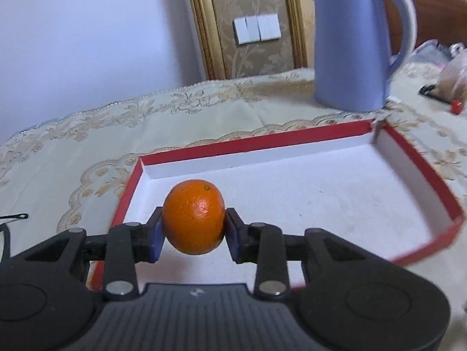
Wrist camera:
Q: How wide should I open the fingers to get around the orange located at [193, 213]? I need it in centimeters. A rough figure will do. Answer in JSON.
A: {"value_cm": 3}
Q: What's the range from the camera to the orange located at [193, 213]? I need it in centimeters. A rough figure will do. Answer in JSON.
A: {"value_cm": 13}
